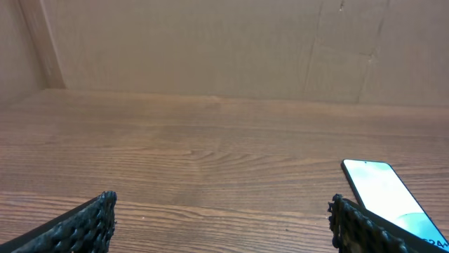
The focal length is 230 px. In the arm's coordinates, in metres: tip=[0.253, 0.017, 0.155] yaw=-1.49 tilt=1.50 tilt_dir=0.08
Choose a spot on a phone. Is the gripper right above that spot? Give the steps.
Phone: pixel (384, 196)
Spot straight below the gripper: below the image
Gap right in the image ~ 0.226 m
Gap up in the image ~ 0.156 m
Image right, in the arm's axes = (cos(yaw), sin(yaw)) = (cos(-1.49), sin(-1.49)) = (0.081, -0.997)
Image up, in the arm's axes = (-sin(yaw), cos(yaw)) = (0.997, 0.081)
Move = gap right * image right + gap up * image up = 0.226 * (0.081, -0.997) + 0.156 * (0.997, 0.081) = (0.174, -0.213) m
Goal = tip + move = (0.253, 0.017) + (0.174, -0.213) = (0.427, -0.196) m
Distance to move = sqrt(0.174**2 + (-0.213)**2) = 0.275 m
Lined up (within 0.02 m)? 0.275 >= 0.02, so no
